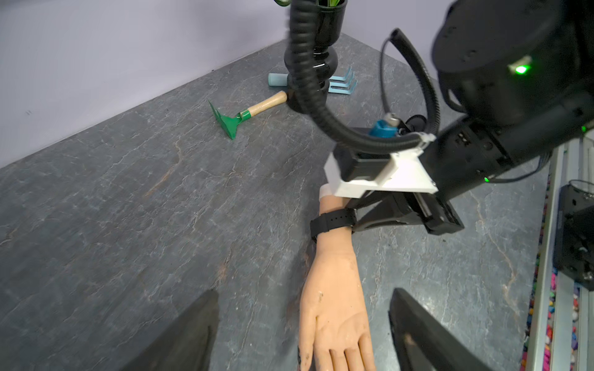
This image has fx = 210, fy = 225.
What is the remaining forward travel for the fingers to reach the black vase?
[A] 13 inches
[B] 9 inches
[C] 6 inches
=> A
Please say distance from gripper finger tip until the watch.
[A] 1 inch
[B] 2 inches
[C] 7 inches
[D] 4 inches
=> C
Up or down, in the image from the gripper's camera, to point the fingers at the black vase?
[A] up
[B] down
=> A
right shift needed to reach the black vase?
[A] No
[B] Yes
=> B
